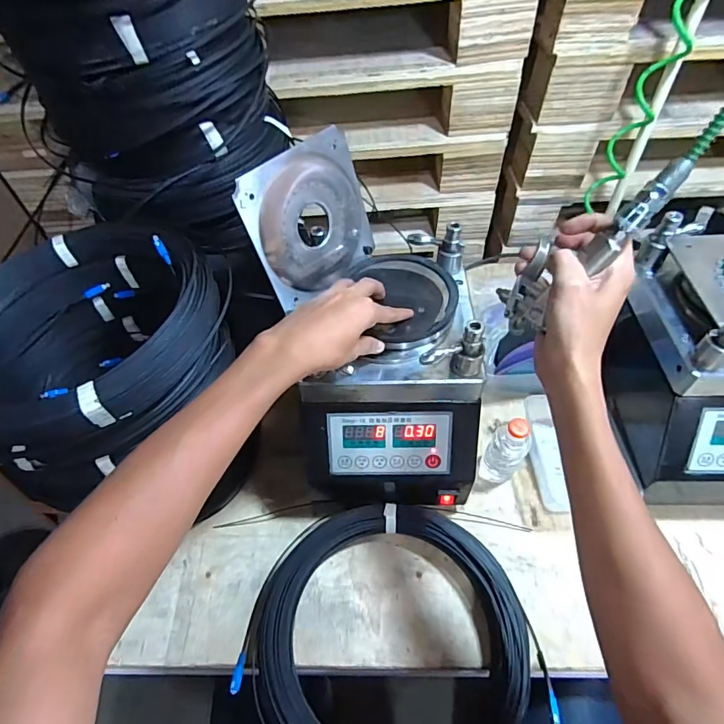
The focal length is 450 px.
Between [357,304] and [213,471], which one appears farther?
[357,304]

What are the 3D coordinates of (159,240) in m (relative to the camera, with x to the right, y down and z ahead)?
(-0.245, -0.144, 0.544)

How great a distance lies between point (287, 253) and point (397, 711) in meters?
1.173

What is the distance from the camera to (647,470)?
1.923 ft

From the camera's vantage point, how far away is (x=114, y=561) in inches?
10.76

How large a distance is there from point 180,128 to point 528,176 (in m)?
0.693

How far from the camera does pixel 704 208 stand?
3.430 feet

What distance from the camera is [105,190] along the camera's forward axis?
637mm

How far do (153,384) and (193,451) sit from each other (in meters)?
0.151

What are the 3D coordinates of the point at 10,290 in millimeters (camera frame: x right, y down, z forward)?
(-448, -89, 562)

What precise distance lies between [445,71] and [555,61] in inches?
7.32

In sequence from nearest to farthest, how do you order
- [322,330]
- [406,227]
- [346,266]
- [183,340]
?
[322,330], [183,340], [346,266], [406,227]

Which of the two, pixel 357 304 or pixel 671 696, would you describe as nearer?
pixel 671 696

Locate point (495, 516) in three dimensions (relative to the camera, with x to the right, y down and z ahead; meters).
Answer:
(0.193, 0.228, 0.648)

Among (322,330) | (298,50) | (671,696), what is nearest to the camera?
(671,696)

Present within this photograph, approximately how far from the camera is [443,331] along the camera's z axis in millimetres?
546

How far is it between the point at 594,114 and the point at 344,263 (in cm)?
61.6

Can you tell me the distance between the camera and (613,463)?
1.129 feet

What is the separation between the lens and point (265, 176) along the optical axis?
1.638 feet

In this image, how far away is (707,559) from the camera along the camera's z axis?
60.5 centimetres

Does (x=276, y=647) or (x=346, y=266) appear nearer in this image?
(x=276, y=647)

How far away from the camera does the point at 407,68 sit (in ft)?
2.746

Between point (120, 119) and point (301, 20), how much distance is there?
51.6cm
